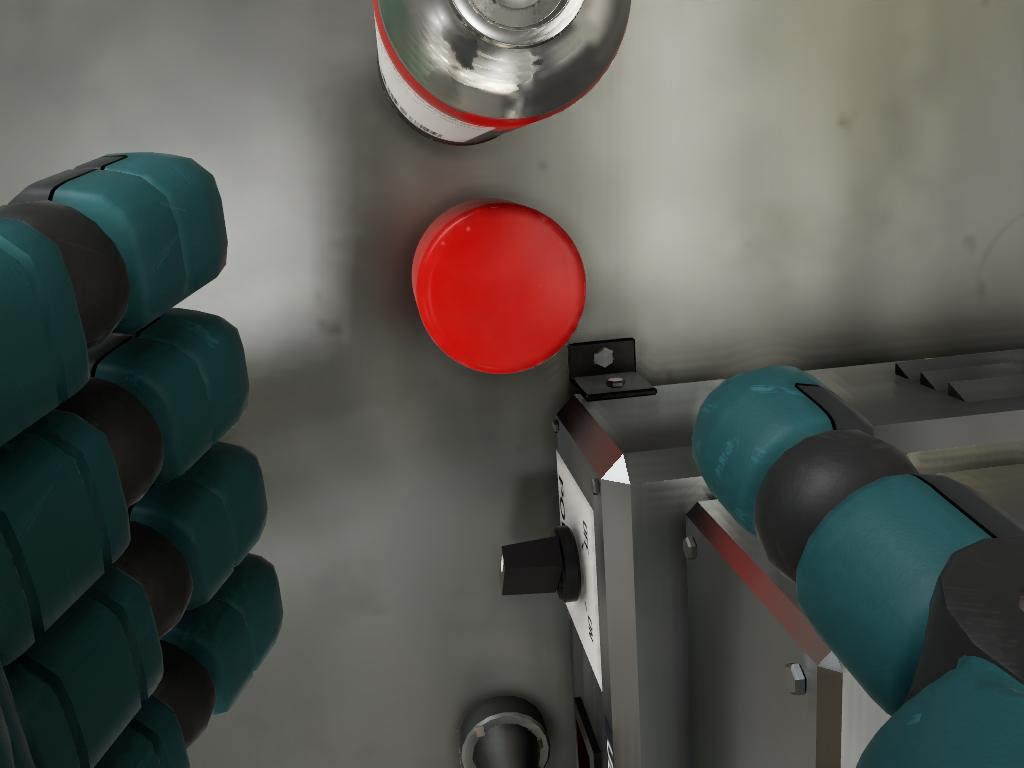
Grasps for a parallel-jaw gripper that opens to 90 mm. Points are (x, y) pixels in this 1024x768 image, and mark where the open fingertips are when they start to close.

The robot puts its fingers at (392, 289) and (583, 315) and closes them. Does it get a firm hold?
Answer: Yes

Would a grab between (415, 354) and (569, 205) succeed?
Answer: Yes

